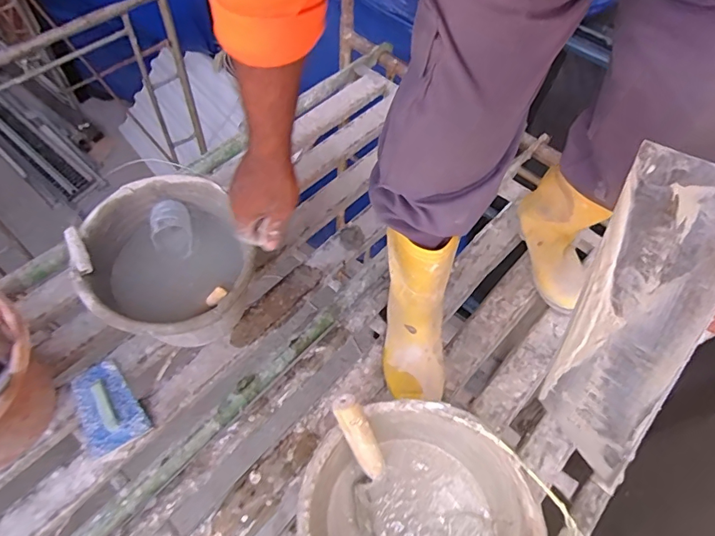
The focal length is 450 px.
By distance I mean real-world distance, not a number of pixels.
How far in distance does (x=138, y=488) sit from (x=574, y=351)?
66.7 cm

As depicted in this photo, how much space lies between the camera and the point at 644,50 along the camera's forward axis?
0.456 meters

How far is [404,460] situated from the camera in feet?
2.105

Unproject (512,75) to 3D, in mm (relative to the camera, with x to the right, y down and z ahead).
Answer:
(142, -176, 412)

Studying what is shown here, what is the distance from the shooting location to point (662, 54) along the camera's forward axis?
44.6cm

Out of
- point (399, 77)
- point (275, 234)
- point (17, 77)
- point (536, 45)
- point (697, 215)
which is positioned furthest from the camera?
point (17, 77)

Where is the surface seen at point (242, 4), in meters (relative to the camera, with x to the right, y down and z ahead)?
(-0.088, -0.201, 0.342)

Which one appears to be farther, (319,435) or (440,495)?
(319,435)

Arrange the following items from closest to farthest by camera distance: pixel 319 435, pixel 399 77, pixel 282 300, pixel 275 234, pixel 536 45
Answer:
1. pixel 536 45
2. pixel 275 234
3. pixel 319 435
4. pixel 282 300
5. pixel 399 77

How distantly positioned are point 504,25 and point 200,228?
2.013 ft

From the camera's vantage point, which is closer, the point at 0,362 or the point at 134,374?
the point at 0,362

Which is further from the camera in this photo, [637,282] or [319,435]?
[319,435]

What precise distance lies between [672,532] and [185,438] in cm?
106.4

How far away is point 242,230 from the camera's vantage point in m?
0.555

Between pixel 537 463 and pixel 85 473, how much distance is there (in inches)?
28.34

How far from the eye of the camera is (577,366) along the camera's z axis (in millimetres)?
381

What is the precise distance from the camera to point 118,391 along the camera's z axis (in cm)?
75.4

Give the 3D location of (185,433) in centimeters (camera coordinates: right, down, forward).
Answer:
(-28.3, 27.3, 74.2)

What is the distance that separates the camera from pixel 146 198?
792 millimetres

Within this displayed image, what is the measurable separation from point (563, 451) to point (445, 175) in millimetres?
548

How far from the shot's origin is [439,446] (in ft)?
2.099

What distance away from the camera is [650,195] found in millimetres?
312

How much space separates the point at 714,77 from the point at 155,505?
0.886 m
